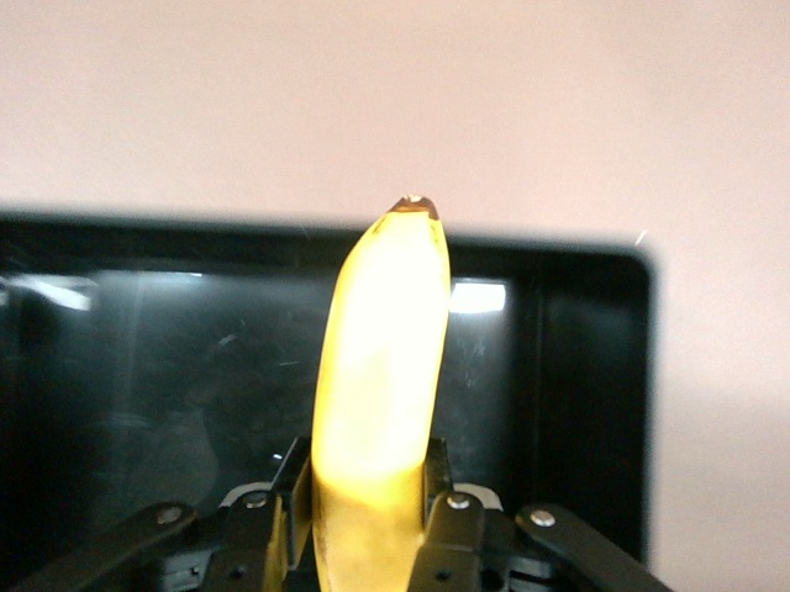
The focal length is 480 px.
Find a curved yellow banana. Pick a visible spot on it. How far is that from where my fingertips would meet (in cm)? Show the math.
Where the fingertips would meet: at (368, 482), depth: about 16.4 cm
Curved yellow banana: at (390, 302), depth: about 13.0 cm
Forward = object depth - fingertip depth = 13.0 - 16.4 = -3.4 cm
Right of the fingertips: about 0.8 cm
Down from the fingertips: about -6.2 cm
Straight-line distance = sqrt(forward^2 + right^2 + down^2) = sqrt((-3.4)^2 + 0.8^2 + (-6.2)^2) = 7.1 cm
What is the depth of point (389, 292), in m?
0.130
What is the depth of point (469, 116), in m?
0.283
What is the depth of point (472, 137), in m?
0.282
